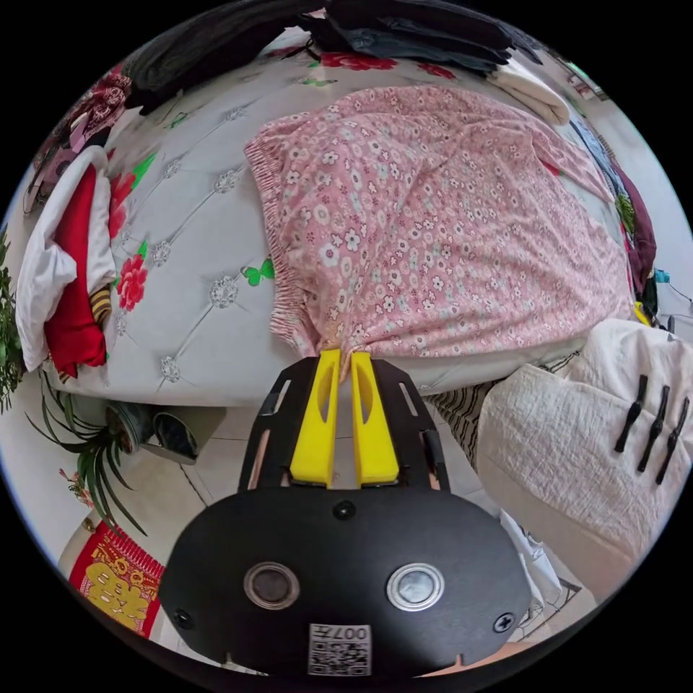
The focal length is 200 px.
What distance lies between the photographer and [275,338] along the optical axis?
21.7 cm

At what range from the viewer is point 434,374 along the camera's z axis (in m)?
0.24

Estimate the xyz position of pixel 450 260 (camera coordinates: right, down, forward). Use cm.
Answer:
(11.8, -10.8, 21.1)

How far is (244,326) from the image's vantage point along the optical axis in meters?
0.21

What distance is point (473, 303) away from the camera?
209 mm

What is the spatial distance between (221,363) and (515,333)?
38.5 centimetres

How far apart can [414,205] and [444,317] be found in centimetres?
13.4

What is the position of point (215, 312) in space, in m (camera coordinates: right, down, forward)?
(-0.158, -0.046, 0.206)

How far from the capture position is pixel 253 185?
7.38 inches

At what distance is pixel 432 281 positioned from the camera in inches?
8.26

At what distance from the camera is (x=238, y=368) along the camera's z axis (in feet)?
0.73

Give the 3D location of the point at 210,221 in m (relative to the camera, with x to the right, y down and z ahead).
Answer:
(-0.178, -0.166, 0.191)

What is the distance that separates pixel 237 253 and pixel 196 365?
0.483 feet

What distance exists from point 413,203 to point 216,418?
56.33 inches

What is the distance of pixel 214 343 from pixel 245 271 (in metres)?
0.09

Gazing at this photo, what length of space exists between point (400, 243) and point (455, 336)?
0.389 feet

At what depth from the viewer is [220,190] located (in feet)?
0.60

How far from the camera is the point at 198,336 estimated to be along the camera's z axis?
0.21 m
